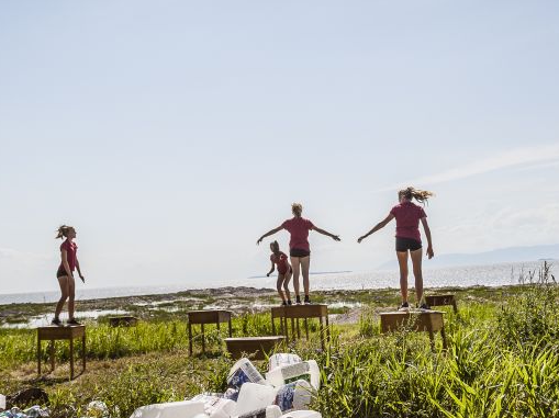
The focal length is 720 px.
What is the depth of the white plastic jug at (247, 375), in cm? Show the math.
Edge pixels: (226, 378), (264, 378)
Physical span ~ 30.2 cm
Span in the image = 264 - 226 = 38 px
Distance from the camera = focal length * physical span / span in the image = 720 * 30.2 / 38 = 572.2 cm
